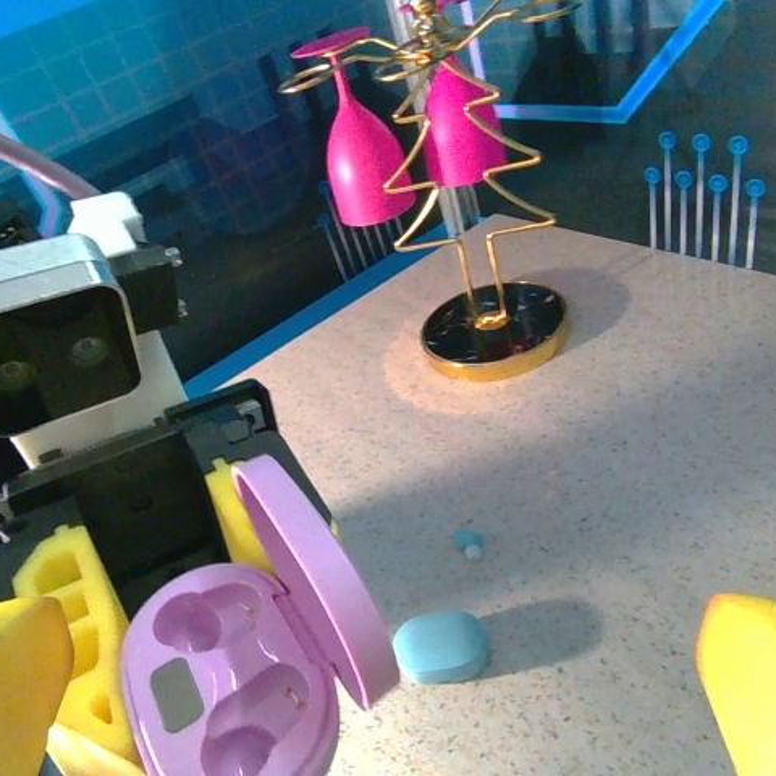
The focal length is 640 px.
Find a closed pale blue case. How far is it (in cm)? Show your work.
Pixel: (438, 649)
Endpoints: (438, 611), (445, 682)
Size in the image = √((445 − 438)² + (682 − 611)²) = 71 px
True size ≈ 4.3 cm
Distance = focal length × true size / size in the image = 640 × 4.3 / 71 = 38.8 cm
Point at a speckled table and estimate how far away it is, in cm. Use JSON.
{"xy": [694, 455], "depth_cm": 48.0}
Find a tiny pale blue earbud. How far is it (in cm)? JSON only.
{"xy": [468, 545], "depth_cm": 46.7}
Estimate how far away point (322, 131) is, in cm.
81.1
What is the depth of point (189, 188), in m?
0.74
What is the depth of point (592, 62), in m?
0.66
